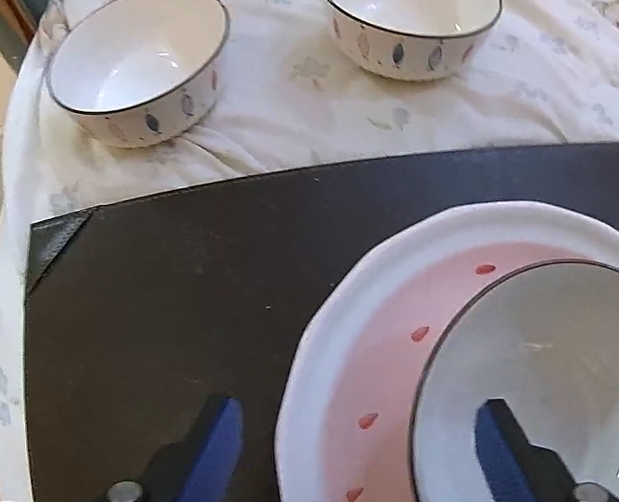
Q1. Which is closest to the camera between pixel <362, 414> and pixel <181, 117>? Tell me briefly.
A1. In the depth comparison of pixel <362, 414> and pixel <181, 117>, the closer one is pixel <362, 414>.

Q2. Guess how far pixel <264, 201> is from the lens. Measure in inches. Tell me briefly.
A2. Pixel <264, 201> has a depth from the camera of 9.3 inches.

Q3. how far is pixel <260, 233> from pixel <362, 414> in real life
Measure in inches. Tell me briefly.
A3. In the real scene, pixel <362, 414> and pixel <260, 233> are separated by 4.2 inches, point to point.

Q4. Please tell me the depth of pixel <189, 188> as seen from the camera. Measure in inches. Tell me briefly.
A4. In this image, the depth of pixel <189, 188> is roughly 9.5 inches.

